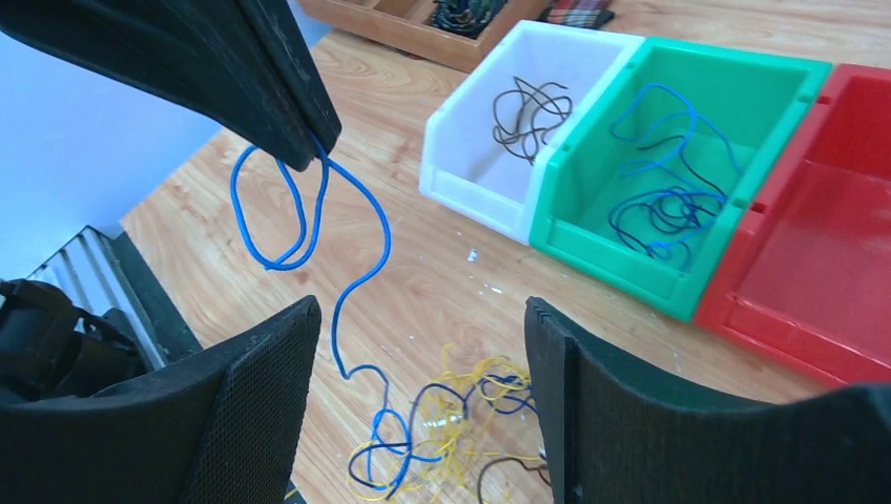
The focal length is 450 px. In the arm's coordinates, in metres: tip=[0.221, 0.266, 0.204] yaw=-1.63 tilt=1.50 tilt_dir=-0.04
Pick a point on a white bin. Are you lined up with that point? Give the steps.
White bin: at (469, 154)
Where the gripper would land, going straight down: (526, 441)
Offset right in the image ≈ -0.022 m
Offset up in the image ≈ 0.251 m
Image right, in the arm's axes = (cos(yaw), sin(yaw)) = (cos(-1.63), sin(-1.63)) = (-0.059, -0.998)
Image up, in the arm's axes = (-sin(yaw), cos(yaw)) = (0.998, -0.059)
Move = offset right × image right + offset up × image up = -0.022 × (-0.059, -0.998) + 0.251 × (0.998, -0.059) = (0.252, 0.007) m
New position = tip + move = (0.221, 0.266) + (0.252, 0.007) = (0.473, 0.273) m
Distance to move = √(0.252² + 0.007²) = 0.252 m
Lined up (within 0.02 m)? 0.252 ≥ 0.02, so no
